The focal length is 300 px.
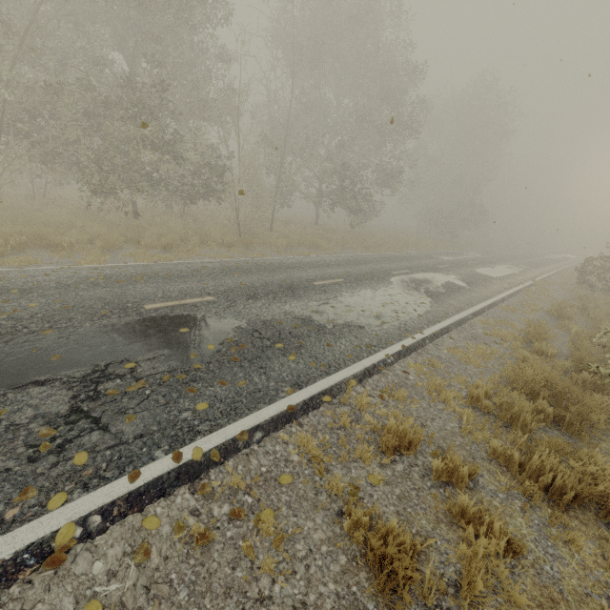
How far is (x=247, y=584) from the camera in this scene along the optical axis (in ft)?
7.71

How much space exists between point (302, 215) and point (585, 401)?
34.8 metres

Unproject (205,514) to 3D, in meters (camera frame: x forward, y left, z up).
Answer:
(2.78, 0.91, -1.91)

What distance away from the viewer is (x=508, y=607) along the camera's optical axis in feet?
8.14

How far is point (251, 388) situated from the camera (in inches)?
170

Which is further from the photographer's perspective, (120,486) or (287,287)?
(287,287)

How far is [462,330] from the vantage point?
27.6ft

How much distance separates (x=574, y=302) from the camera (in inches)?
579

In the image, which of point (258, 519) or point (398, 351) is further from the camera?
point (398, 351)

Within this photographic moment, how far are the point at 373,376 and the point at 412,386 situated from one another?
71cm

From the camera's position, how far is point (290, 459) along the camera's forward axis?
3426 mm

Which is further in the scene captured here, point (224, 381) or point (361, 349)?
point (361, 349)

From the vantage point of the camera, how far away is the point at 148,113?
11836 millimetres

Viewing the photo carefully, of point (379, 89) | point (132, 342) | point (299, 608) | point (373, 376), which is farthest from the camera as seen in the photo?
point (379, 89)

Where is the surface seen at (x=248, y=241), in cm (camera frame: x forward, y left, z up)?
(1420, 264, 295)

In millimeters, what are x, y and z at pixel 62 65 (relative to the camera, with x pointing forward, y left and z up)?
(12250, 9743, 9628)

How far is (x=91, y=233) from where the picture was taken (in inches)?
446

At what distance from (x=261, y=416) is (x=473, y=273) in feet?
53.4

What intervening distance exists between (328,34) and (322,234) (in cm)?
1392

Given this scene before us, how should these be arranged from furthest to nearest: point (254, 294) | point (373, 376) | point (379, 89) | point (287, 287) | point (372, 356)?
point (379, 89) → point (287, 287) → point (254, 294) → point (372, 356) → point (373, 376)

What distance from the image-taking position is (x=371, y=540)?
245 centimetres

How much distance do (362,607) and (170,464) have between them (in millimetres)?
2047
